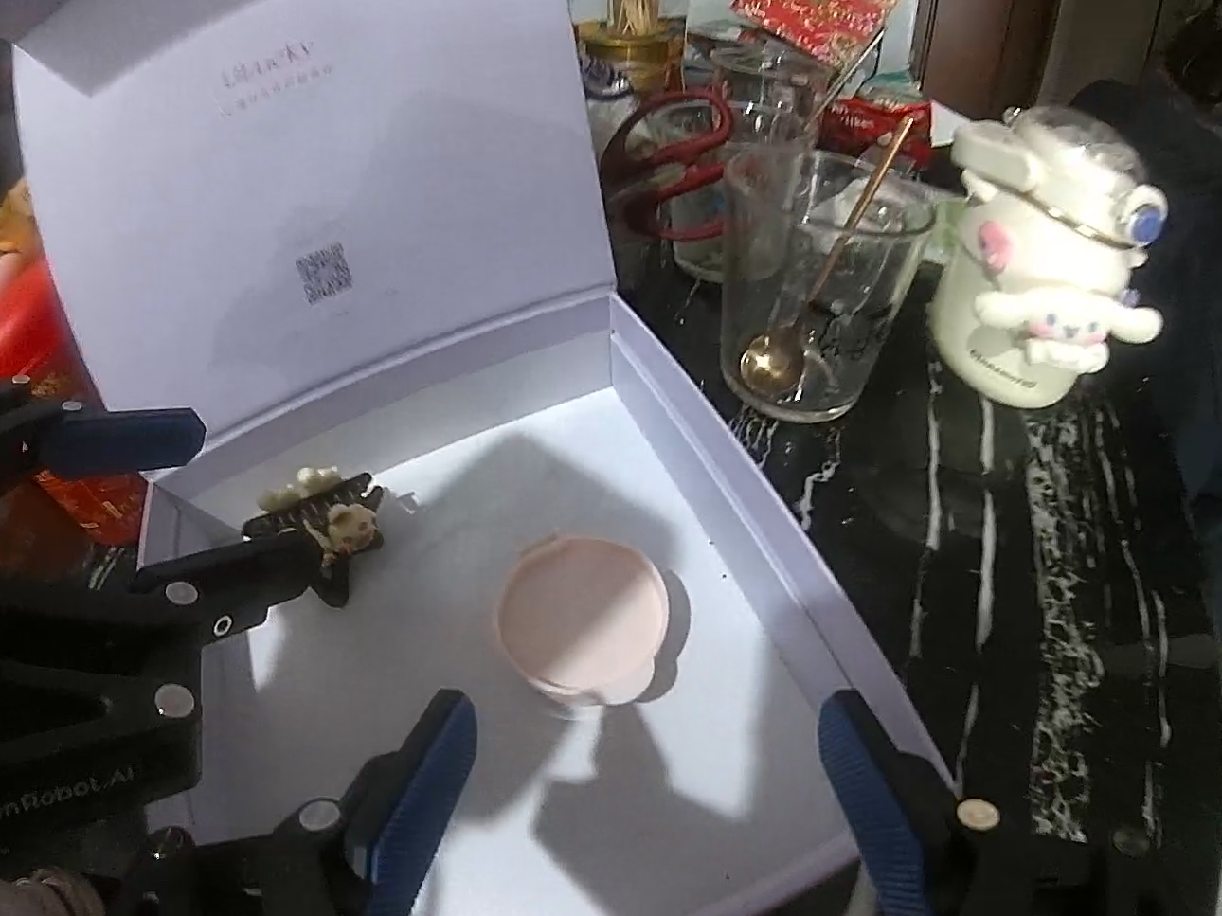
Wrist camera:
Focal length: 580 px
How far is the round pink case from where the picture was taken, in mm?
=> Approx. 190 millimeters
In the real world, how wide is the round pink case, in mm?
=> Approx. 58 millimeters
How far is the round pink case seen at x=582, y=631 away from the plush-decorated mug seen at x=1044, y=264, in mm?
=> Approx. 255 millimeters
